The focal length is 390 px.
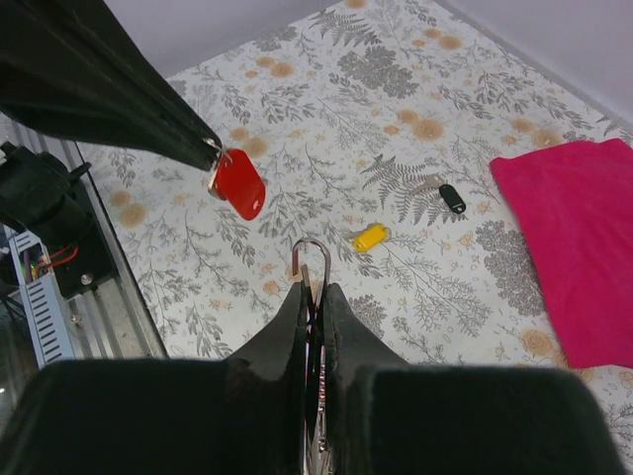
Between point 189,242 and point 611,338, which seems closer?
point 611,338

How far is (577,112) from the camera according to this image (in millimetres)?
586

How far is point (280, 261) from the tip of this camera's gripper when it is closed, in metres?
0.347

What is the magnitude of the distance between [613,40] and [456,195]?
330mm

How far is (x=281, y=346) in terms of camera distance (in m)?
0.085

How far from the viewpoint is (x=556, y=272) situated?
44.5 centimetres

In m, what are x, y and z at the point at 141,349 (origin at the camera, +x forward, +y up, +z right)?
(0.449, -0.126, -0.208)

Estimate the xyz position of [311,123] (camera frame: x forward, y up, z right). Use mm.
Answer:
(608, 186, -14)

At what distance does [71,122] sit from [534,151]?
546 mm

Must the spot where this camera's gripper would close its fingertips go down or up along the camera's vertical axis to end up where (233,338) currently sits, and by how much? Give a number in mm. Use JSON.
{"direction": "down", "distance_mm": 94}

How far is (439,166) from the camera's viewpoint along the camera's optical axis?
551 millimetres

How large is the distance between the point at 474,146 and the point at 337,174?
0.205 meters

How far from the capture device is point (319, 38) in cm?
71.4

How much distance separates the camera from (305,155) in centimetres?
57.6

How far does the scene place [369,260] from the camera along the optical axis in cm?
48.6

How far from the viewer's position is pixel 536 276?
0.461 metres

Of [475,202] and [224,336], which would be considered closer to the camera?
[224,336]

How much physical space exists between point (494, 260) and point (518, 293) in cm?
4.8

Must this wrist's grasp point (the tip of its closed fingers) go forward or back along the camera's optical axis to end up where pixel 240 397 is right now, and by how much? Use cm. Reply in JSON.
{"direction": "back", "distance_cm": 11.7}

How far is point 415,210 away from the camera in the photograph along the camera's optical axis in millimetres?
518

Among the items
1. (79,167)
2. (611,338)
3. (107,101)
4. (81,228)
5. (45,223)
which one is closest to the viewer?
(107,101)

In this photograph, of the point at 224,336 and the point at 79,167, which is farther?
the point at 79,167

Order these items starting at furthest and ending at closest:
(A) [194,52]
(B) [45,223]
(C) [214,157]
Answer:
(A) [194,52]
(B) [45,223]
(C) [214,157]

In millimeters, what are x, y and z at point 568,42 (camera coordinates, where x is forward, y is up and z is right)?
(604, 316, 392)

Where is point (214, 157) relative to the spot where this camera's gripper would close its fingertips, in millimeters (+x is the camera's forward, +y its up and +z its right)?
(16, 54, -44)

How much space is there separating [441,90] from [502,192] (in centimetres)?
21.7

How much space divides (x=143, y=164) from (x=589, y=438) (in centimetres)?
64.4
